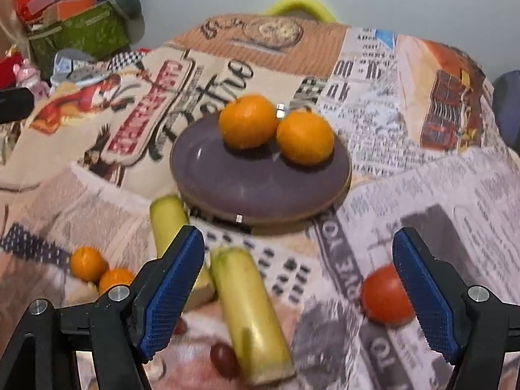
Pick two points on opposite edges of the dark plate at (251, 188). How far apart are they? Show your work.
Real size ≈ 18.5 cm
Opposite edges: (170, 157), (346, 191)
Apparent size = √((346 − 170)² + (191 − 157)²) = 179 px
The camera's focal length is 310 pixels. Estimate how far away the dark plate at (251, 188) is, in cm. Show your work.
Distance = focal length × real size ÷ apparent size = 310 × 18.5 ÷ 179 = 32.0 cm
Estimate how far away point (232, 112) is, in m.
0.322
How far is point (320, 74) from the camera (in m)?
0.522
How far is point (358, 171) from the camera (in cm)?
33.4
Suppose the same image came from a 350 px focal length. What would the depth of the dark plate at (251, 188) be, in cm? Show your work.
Distance = focal length × real size ÷ apparent size = 350 × 18.5 ÷ 179 = 36.2 cm
